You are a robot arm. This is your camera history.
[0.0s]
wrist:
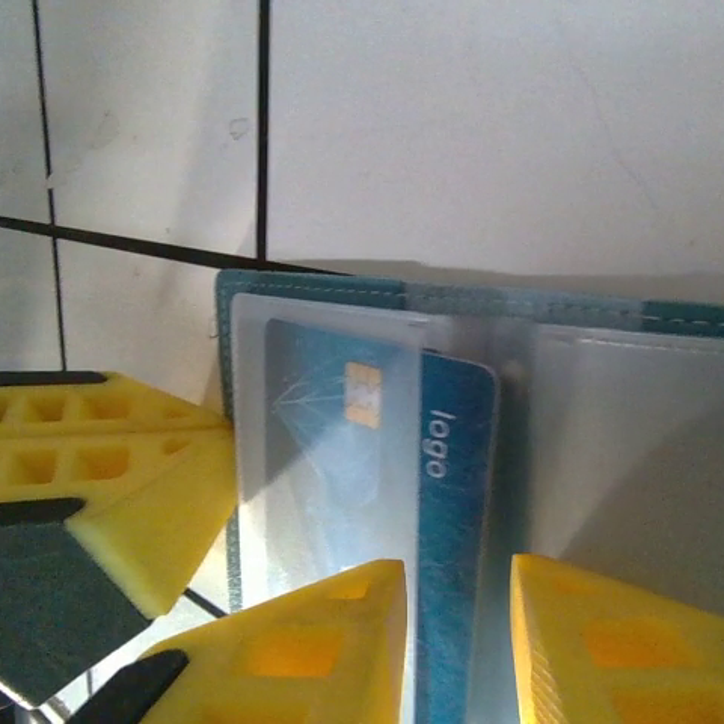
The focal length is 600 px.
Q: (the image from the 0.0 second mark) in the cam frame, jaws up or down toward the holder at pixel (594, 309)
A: up
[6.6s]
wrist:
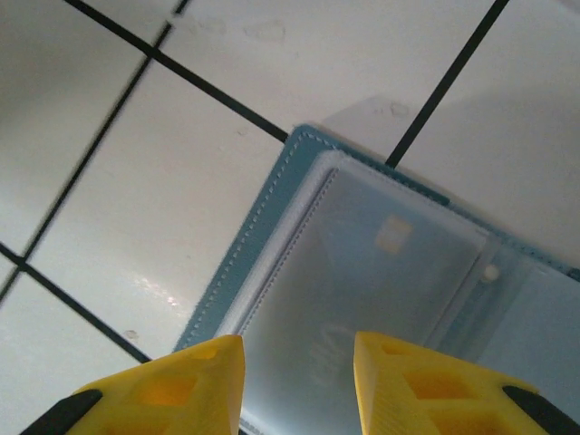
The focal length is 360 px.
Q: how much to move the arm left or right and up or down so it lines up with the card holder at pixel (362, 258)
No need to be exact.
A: right by 2 centimetres / up by 1 centimetre
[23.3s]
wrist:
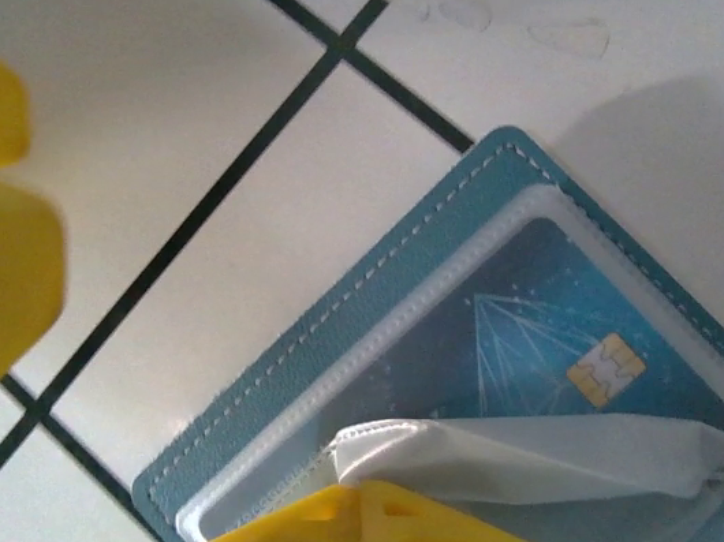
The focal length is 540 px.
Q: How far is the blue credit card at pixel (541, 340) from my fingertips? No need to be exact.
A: 4 centimetres
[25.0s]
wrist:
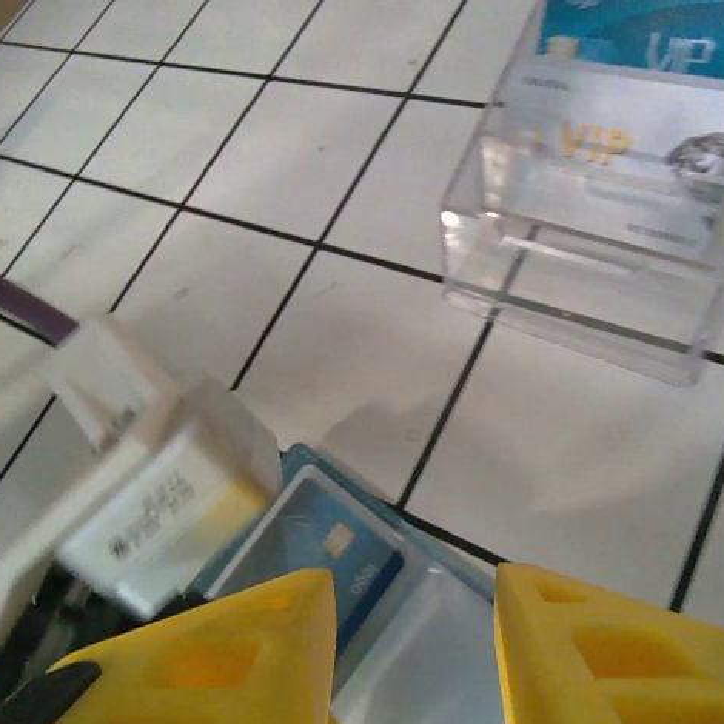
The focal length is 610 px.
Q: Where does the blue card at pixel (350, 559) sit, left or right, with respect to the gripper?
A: left
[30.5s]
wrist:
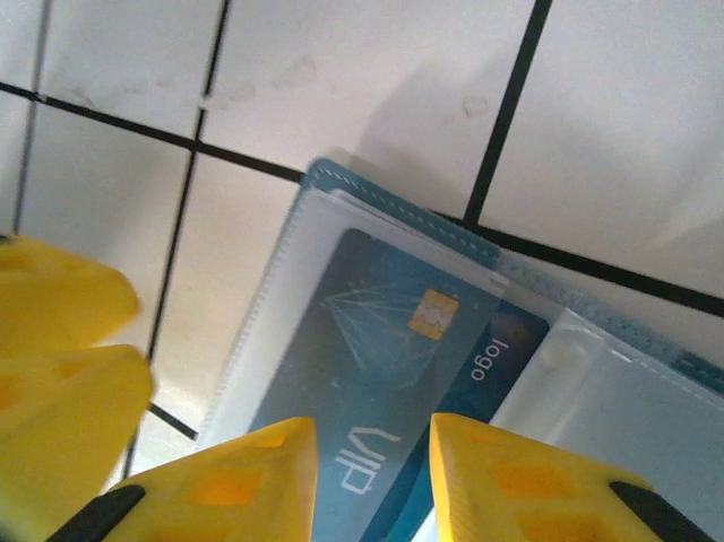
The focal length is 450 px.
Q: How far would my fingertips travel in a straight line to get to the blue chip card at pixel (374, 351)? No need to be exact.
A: 2 centimetres
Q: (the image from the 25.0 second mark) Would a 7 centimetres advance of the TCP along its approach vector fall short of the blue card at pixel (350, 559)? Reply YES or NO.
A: YES
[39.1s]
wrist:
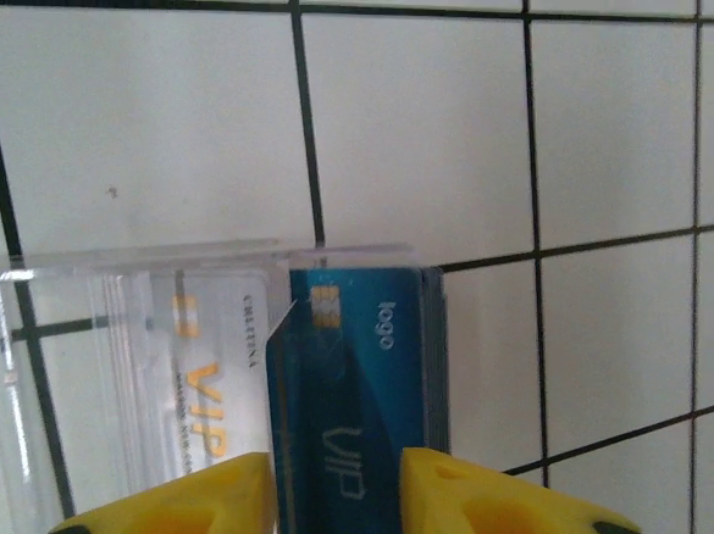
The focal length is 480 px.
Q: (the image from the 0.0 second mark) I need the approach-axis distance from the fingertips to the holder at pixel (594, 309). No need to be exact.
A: 2 centimetres
